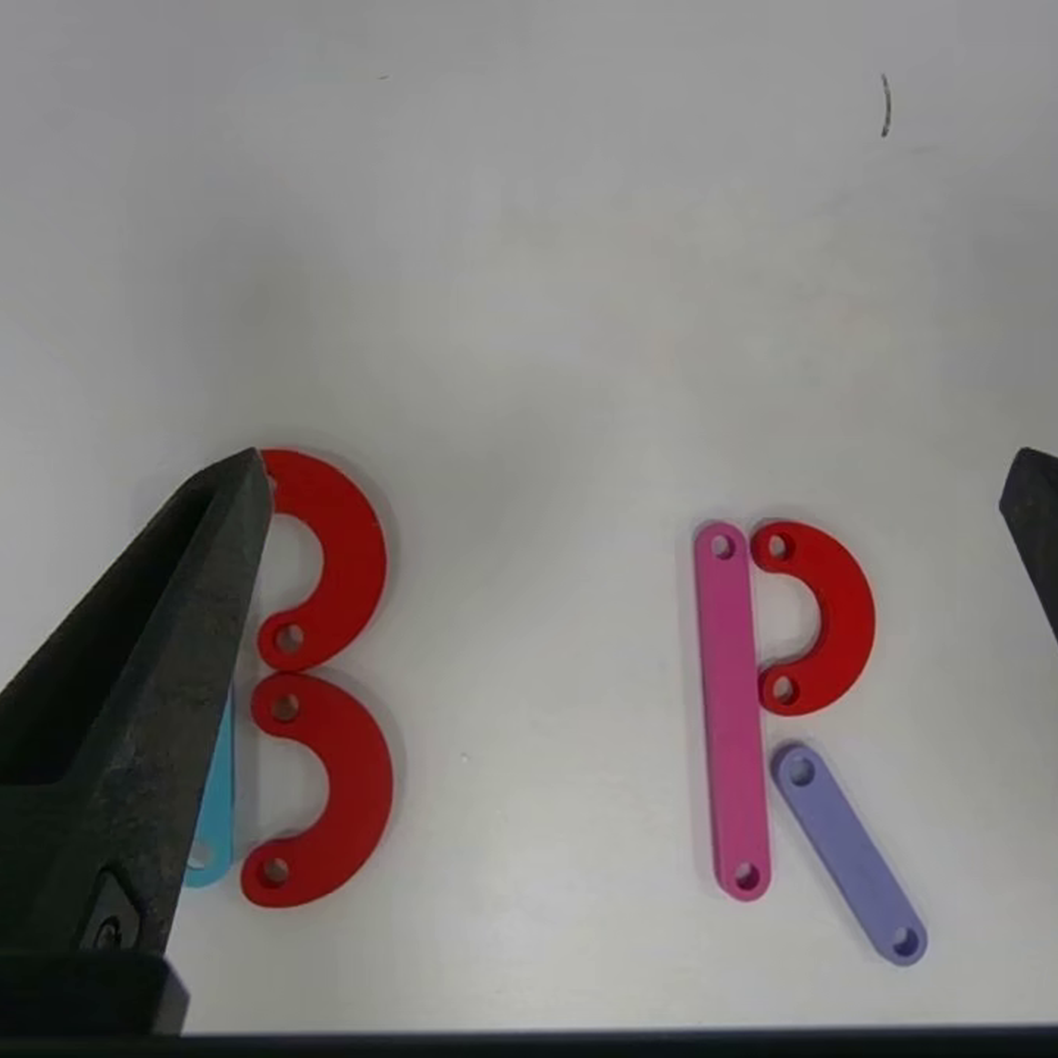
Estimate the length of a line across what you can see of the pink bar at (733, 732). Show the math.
True size ≈ 13.2 cm
Edge pixels: (720, 522), (745, 900)
Apparent size = √((745 − 720)² + (900 − 522)²) = 379 px
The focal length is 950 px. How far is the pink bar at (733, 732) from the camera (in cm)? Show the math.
Depth = focal length × true size ÷ apparent size = 950 × 13.2 ÷ 379 = 33.1 cm
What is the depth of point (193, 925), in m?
0.296
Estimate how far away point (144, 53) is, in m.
0.328
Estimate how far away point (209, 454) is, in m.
0.314
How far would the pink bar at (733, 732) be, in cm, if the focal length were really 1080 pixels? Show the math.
Depth = focal length × true size ÷ apparent size = 1080 × 13.2 ÷ 379 = 37.6 cm
